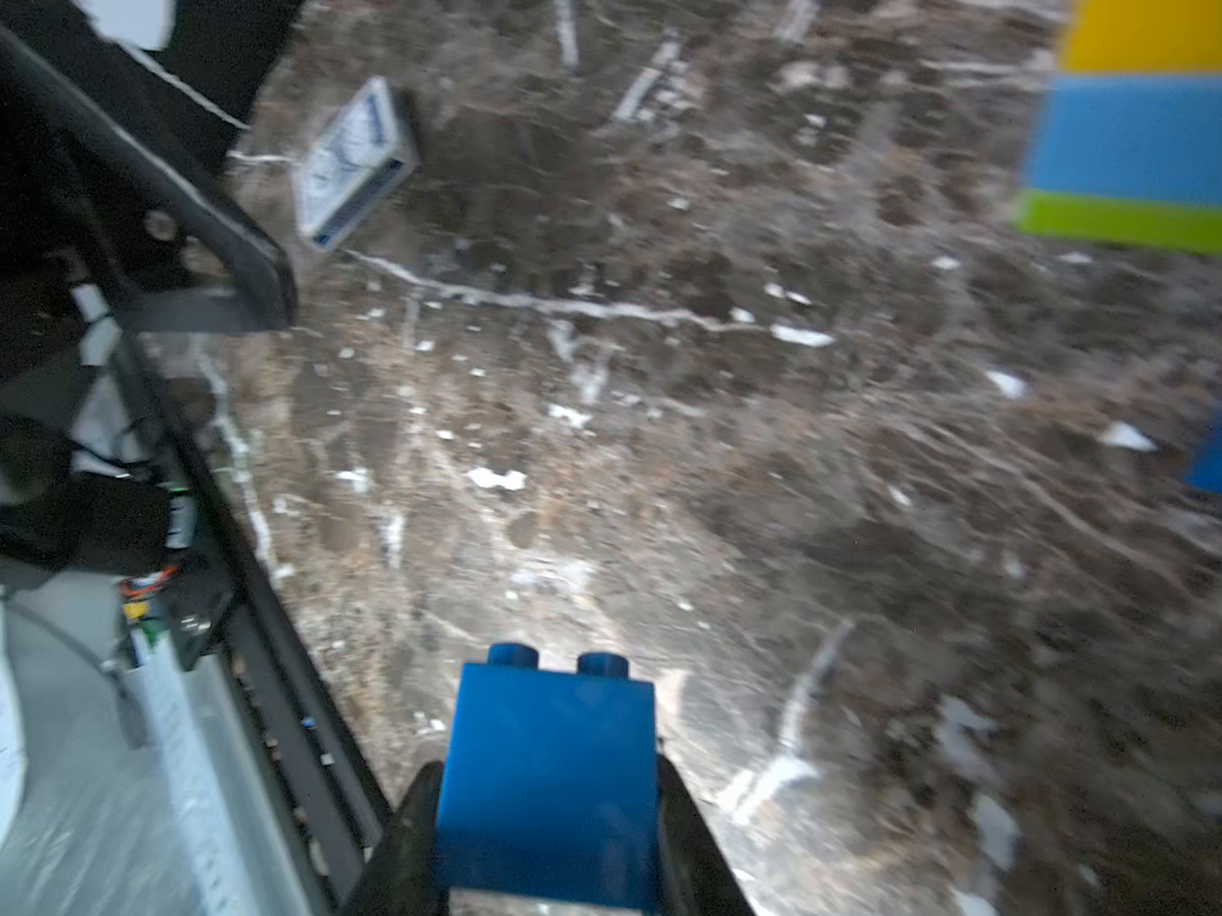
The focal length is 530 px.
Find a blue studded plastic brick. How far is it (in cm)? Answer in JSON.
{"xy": [546, 825], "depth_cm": 7.5}
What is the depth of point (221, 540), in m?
0.36
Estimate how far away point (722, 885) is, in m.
0.07
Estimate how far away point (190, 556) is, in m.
0.36
